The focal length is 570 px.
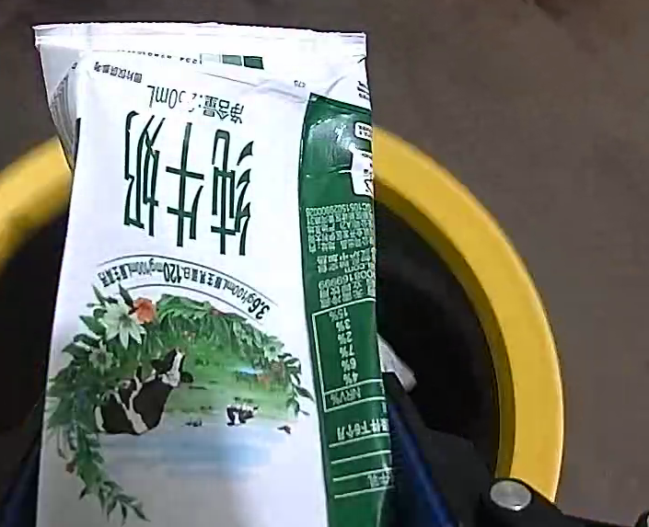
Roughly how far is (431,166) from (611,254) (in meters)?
0.683

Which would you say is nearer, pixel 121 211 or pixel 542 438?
pixel 121 211

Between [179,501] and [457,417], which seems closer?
[179,501]

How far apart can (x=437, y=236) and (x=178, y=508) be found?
6.65 inches

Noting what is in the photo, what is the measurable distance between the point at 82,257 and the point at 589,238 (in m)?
0.837

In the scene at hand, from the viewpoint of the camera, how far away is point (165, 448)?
3.43 inches

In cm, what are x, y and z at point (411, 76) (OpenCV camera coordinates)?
(15.7, -31.5, 92.6)

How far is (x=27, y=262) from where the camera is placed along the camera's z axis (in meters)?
0.236

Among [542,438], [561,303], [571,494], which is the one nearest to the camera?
[542,438]

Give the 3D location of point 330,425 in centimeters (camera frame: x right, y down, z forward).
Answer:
(0.2, 2.9, 10.0)

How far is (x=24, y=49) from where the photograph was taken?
3.102 ft

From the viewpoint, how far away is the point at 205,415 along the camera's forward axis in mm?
93

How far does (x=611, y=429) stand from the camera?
667mm

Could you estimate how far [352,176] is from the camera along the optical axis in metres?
0.126

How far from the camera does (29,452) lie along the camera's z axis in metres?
0.077

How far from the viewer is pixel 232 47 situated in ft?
0.405

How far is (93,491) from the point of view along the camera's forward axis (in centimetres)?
7.8

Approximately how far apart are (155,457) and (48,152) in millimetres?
197

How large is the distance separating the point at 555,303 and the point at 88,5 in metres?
1.024

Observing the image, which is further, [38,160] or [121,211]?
[38,160]

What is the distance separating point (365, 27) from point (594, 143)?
46.3 cm

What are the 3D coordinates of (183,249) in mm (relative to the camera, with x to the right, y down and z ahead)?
(-26, -3, 103)

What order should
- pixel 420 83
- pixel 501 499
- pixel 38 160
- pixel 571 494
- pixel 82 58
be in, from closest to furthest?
pixel 501 499, pixel 82 58, pixel 38 160, pixel 571 494, pixel 420 83
